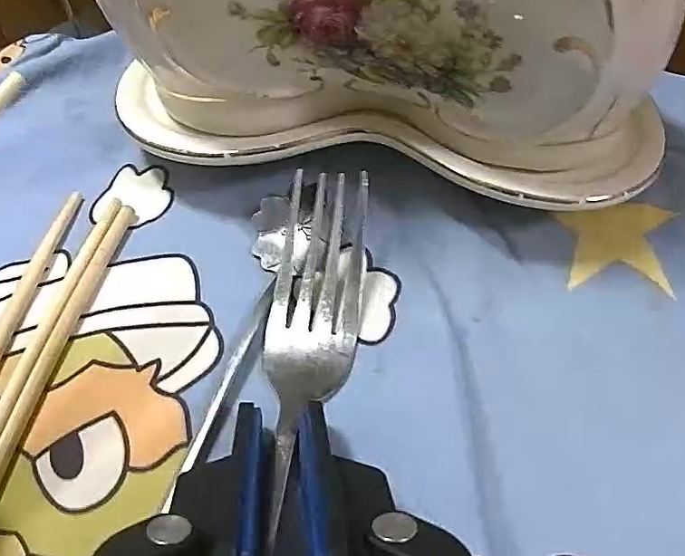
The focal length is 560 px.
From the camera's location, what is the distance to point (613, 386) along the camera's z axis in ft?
0.42

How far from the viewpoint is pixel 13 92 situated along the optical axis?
209mm

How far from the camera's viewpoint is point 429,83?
132 millimetres

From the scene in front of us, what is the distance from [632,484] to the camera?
11.3 centimetres

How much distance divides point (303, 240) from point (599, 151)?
0.09 m

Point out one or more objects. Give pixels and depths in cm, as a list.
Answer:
- steel fork (313, 318): 14.4 cm

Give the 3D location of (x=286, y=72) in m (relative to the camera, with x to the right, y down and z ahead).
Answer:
(-0.014, -0.054, 0.140)

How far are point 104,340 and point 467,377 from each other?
3.80 inches

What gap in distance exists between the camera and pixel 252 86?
0.14 meters

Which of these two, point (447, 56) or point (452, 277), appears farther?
point (452, 277)

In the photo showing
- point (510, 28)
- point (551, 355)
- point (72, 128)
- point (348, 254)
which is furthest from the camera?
point (72, 128)

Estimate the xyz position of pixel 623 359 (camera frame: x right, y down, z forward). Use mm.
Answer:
(74, 21, 132)

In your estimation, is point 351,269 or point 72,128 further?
point 72,128

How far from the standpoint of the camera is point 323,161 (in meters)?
0.18

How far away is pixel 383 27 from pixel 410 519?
0.341ft

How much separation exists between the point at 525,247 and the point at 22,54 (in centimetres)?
24.6

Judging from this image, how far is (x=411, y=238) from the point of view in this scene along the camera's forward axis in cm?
15.9

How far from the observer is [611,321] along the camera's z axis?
0.456ft
